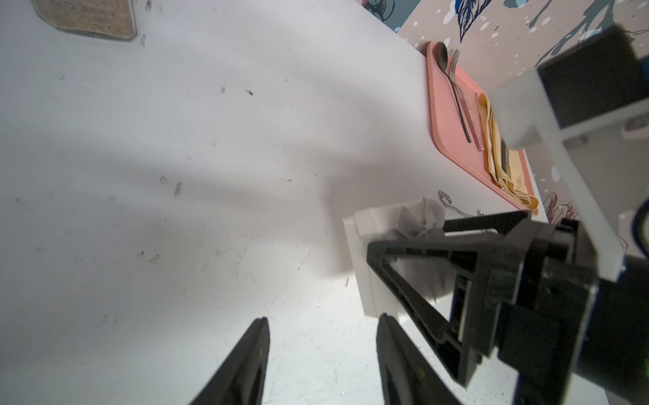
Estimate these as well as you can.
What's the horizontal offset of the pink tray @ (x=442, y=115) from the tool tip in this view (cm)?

Right 22.2 cm.

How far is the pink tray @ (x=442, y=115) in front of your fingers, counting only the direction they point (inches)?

15.0 in.

